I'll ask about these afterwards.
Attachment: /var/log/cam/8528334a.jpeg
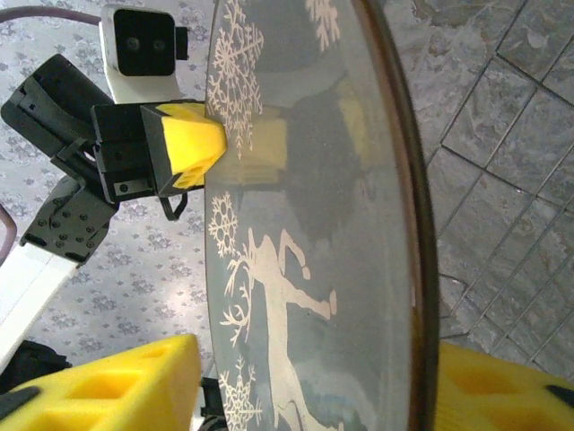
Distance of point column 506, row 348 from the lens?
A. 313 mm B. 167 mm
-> A
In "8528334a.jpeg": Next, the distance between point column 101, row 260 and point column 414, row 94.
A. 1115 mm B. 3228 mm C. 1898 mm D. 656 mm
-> D
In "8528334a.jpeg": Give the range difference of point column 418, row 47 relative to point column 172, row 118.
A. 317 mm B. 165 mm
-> A
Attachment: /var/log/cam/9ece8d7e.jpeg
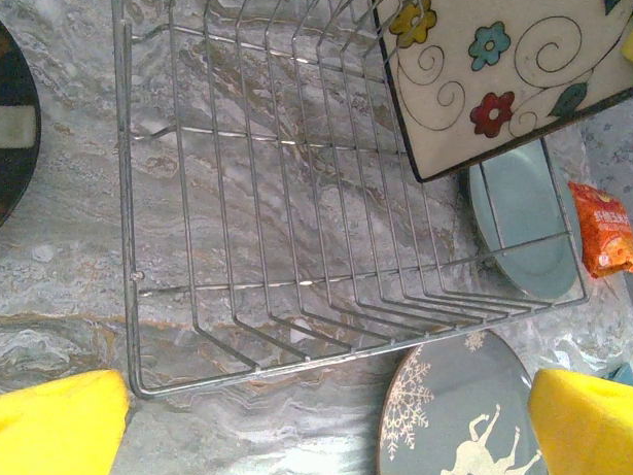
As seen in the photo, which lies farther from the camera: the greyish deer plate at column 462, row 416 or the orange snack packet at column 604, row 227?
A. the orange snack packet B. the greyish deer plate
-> A
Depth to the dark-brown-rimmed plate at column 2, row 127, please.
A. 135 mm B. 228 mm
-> B
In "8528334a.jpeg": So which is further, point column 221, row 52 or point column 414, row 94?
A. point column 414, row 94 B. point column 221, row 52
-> A
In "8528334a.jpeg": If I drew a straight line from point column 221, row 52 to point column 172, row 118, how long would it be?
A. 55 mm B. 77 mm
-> A
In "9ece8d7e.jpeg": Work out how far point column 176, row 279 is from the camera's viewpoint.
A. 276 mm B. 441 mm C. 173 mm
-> A
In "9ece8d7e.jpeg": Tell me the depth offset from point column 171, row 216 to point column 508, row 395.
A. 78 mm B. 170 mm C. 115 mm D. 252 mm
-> C
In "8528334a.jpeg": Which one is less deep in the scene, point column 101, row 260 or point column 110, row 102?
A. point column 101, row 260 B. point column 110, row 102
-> B
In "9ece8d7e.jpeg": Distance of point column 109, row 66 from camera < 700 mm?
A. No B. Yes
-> B
